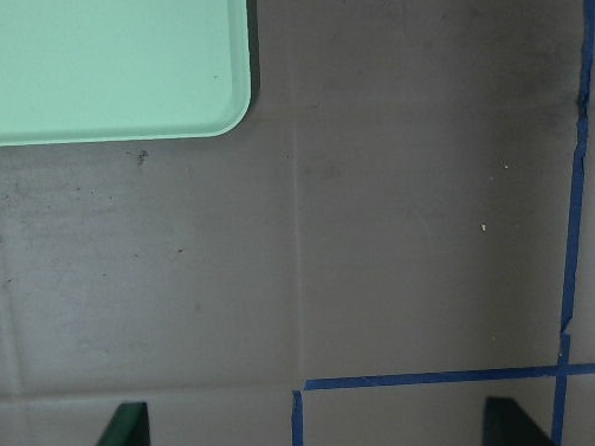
What depth would a depth sensor at the camera report for the point at (258, 428) (millimetres)?
approximately 494 mm

How far is the point at (368, 239) located from the point at (332, 38) (millimetres)?
approximately 163 mm

How far does the camera sit from the point at (368, 239) (millimetres)?
approximately 459 mm

Quick one: depth of the point at (234, 115) (millimetres)?
approximately 424 mm

